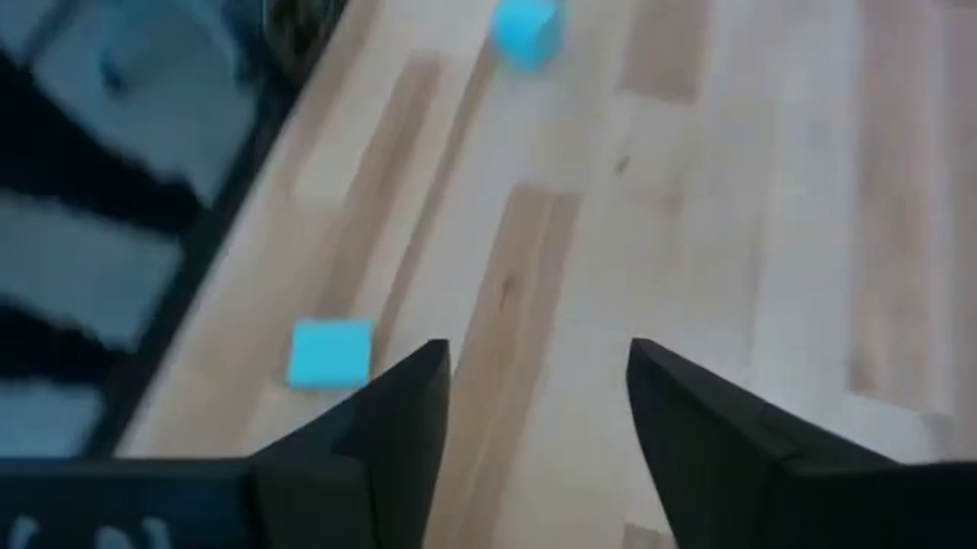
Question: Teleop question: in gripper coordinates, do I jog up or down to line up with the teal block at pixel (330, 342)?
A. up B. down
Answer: B

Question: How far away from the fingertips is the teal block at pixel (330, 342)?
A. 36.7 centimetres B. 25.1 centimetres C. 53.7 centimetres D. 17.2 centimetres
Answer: D

